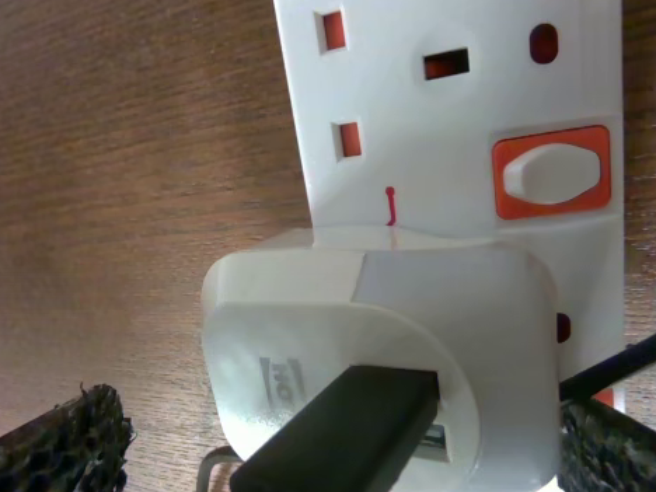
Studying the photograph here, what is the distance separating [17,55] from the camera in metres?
0.172

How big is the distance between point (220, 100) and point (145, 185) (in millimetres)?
45

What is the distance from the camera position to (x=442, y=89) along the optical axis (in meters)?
0.086

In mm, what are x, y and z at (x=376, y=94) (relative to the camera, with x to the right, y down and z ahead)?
(10, -31, 92)

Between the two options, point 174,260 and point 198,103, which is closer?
point 198,103

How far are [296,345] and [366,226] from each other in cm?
3.3

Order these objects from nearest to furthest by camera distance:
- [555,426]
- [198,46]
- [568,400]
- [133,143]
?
[555,426] < [568,400] < [198,46] < [133,143]

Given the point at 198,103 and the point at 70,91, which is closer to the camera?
the point at 198,103

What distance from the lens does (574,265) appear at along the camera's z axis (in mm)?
87

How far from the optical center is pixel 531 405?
0.214 ft

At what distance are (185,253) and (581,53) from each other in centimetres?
13.2

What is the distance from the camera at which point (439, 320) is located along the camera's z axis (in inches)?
2.58

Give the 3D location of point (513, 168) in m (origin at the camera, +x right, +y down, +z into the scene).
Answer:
(0.035, -0.014, 0.084)

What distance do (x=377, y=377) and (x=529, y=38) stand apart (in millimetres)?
64

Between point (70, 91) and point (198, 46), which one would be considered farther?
point (70, 91)

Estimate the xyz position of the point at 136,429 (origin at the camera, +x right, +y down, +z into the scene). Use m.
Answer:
(-0.084, 0.081, 0.202)

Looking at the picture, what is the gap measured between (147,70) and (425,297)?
126 millimetres

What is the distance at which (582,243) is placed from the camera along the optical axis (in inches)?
3.38

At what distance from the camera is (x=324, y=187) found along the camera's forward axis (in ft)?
0.338

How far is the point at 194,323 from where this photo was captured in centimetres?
17.0

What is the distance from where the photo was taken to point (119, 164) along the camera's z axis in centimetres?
16.4

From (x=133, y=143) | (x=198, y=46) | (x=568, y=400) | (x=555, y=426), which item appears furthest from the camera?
(x=133, y=143)

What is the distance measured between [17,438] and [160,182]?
0.102 m
